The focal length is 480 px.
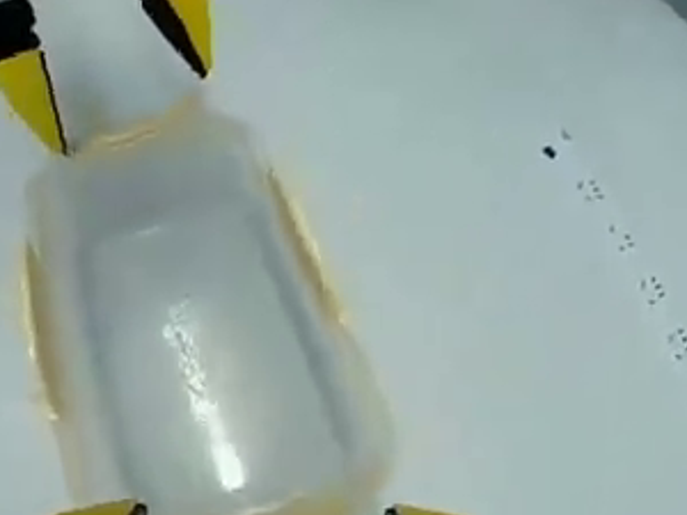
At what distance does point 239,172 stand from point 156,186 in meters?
0.051

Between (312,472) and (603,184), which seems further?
(603,184)

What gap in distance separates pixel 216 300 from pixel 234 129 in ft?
0.412

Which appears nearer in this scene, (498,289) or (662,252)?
(498,289)

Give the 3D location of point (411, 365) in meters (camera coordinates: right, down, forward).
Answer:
(0.036, 0.055, 0.242)

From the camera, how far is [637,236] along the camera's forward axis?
31.7 cm

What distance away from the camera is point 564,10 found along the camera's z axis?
1.614 ft

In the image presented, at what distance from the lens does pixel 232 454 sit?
206 mm

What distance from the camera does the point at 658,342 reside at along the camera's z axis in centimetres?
27.5

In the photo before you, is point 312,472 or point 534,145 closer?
point 312,472

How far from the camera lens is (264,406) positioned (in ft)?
0.722

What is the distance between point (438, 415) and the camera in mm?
231

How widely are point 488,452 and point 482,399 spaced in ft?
0.092

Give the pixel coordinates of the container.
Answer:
[195,353]

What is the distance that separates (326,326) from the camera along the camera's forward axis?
246 millimetres

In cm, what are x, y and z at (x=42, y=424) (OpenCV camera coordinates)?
(-14.6, 8.4, 19.4)

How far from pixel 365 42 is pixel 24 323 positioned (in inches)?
13.06

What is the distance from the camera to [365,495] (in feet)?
0.675
